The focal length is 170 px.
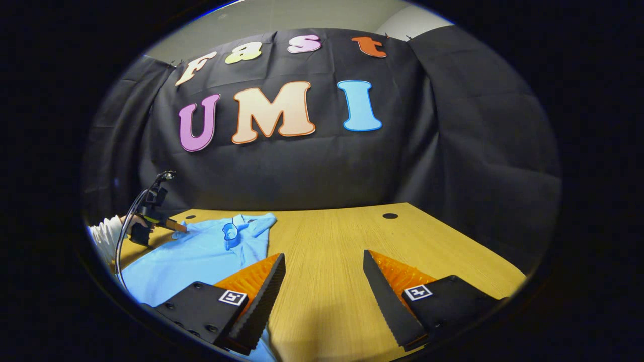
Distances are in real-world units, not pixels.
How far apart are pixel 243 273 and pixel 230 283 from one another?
1.8 centimetres

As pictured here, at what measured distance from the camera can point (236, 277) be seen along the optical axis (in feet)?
0.286

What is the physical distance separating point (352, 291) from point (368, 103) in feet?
2.378

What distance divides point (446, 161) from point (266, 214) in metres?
0.815

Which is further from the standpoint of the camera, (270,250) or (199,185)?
(199,185)

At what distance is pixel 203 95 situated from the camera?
532 millimetres

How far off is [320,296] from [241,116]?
749 millimetres

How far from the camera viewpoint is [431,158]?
610mm

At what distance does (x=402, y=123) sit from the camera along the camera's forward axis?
598 mm

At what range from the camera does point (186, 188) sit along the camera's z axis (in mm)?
618

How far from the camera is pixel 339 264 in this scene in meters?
0.287

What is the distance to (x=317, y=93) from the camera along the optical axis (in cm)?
60.0

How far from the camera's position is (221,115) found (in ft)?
1.861

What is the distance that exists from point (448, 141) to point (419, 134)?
14.5cm

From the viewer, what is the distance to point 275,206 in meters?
0.676

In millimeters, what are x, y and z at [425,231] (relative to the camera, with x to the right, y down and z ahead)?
(285, 144, 364)

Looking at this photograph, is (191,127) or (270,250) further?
(191,127)

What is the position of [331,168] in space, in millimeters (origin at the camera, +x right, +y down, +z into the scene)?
(35, -78, 637)

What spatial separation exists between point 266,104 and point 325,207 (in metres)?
0.574

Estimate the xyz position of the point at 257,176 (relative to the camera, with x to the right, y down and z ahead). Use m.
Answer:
(-0.275, -0.041, 0.638)

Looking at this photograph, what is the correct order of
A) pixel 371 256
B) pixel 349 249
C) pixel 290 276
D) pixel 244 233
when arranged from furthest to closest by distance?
pixel 244 233
pixel 349 249
pixel 290 276
pixel 371 256

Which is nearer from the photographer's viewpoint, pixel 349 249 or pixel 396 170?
pixel 349 249

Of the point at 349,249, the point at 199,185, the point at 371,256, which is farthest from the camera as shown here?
the point at 199,185
